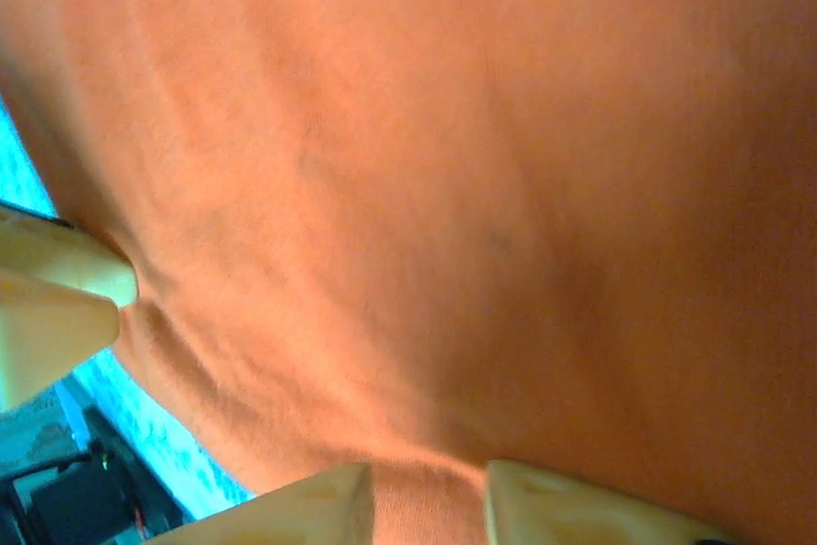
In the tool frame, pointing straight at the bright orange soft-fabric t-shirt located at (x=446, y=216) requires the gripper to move up.
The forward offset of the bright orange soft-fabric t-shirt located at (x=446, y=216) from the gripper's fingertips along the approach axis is 1.0 cm.
